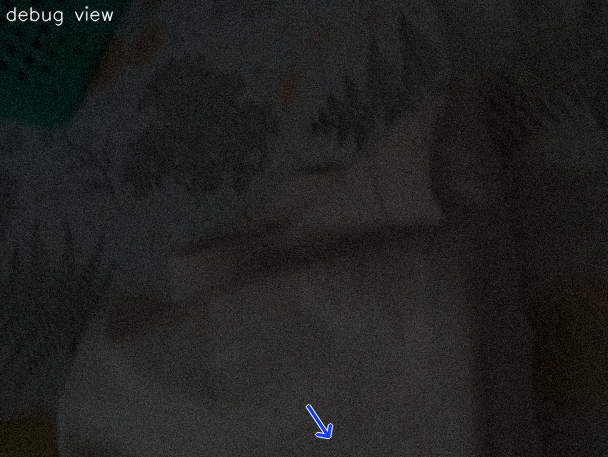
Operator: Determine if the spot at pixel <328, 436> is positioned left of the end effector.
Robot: yes
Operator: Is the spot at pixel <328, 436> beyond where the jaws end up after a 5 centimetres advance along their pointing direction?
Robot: yes
